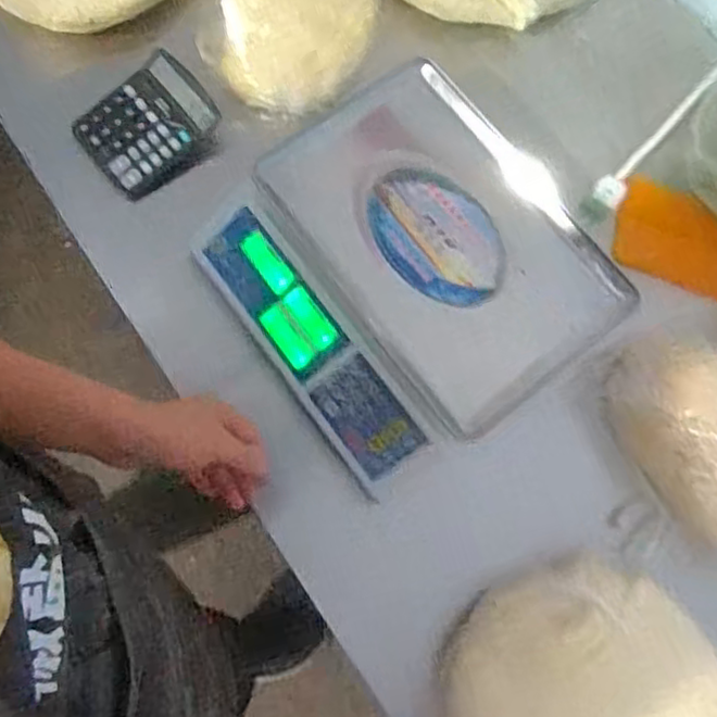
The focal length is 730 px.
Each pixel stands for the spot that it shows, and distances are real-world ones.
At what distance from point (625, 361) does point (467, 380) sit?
21.3 centimetres

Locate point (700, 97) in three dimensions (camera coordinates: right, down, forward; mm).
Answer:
(374, -292, 813)

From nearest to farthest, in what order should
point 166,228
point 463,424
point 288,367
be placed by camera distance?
point 463,424 < point 288,367 < point 166,228

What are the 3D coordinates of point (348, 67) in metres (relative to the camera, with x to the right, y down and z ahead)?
(-0.012, -0.341, 0.815)

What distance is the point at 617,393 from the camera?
799mm

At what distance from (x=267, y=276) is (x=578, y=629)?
0.422 m

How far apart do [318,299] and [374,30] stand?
1.150 feet

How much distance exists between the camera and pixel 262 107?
0.799 metres

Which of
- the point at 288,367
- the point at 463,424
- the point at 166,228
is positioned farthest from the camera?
the point at 166,228

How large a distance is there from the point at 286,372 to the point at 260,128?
0.949 ft

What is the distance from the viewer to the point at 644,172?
2.813ft

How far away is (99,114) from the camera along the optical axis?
2.552 feet

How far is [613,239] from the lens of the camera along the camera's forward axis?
0.842 m

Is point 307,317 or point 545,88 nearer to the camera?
point 307,317

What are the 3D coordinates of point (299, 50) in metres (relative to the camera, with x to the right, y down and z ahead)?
(-0.068, -0.355, 0.795)

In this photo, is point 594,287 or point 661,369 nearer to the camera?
point 594,287

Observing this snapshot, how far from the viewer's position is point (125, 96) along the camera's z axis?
783 millimetres

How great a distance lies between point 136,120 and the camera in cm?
78.0

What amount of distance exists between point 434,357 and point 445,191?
0.163 m

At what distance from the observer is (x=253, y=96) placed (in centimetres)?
78.6

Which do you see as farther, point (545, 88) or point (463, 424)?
point (545, 88)

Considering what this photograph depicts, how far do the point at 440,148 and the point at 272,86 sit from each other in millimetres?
217

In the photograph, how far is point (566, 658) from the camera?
0.679 metres
